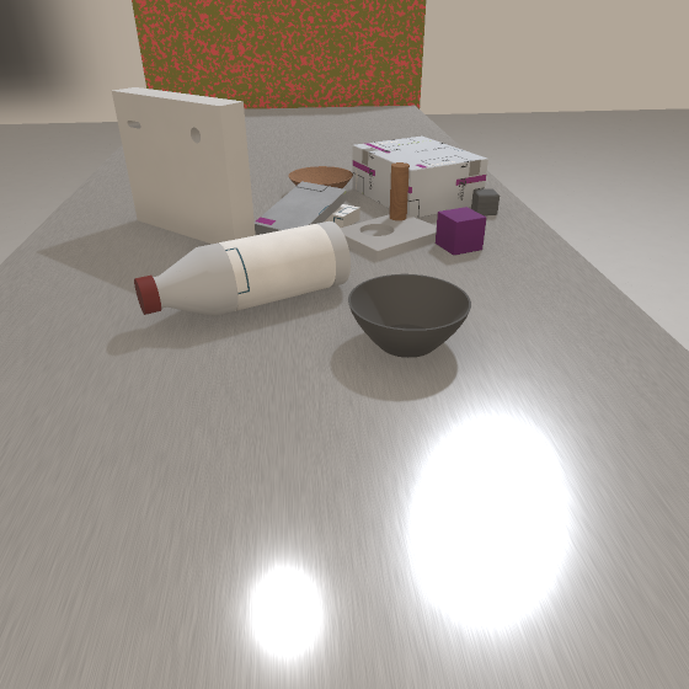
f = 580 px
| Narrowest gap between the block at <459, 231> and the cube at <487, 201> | 8 cm |
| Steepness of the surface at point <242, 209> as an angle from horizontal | 90° |
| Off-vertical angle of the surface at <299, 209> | 76° |
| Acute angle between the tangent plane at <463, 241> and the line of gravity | 0° |
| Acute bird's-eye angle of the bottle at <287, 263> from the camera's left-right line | 29° |
